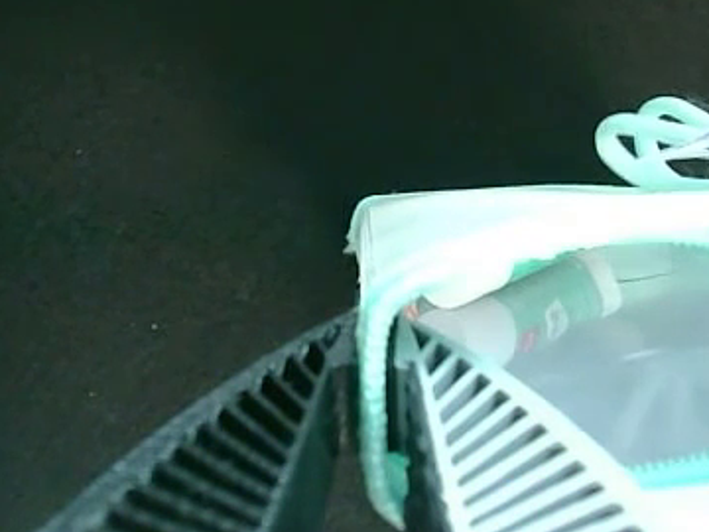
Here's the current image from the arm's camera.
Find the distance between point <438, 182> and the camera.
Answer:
29.0 cm
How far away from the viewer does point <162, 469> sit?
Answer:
10.6 cm
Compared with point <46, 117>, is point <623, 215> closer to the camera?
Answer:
yes
